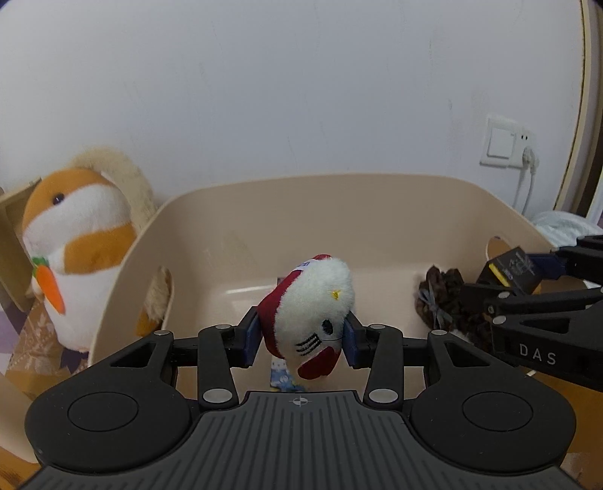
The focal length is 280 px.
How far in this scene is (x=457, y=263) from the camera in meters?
0.28

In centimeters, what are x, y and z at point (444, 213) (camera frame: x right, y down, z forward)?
(14.9, -3.4, 26.5)

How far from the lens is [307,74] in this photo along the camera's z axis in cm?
27.9

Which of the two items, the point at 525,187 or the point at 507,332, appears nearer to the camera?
the point at 507,332

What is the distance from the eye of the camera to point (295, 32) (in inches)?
9.67

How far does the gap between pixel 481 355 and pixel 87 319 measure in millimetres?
244

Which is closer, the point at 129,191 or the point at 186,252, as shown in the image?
the point at 129,191

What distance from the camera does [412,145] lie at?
0.36 meters

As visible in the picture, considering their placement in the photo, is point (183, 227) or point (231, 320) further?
point (231, 320)

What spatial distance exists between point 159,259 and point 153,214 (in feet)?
0.11

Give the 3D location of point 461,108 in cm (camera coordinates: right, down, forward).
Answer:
(24.2, -20.8, 33.6)

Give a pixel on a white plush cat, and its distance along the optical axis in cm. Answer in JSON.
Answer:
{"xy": [313, 313], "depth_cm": 12.3}

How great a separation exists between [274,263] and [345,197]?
0.315 feet

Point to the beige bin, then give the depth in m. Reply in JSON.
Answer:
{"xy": [241, 225], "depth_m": 0.253}

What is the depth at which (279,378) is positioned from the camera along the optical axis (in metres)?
0.19

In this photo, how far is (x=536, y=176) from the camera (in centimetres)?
44.6

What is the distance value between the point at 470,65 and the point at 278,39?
0.925ft

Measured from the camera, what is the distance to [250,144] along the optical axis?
0.32 meters

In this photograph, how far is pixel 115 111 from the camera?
0.24m
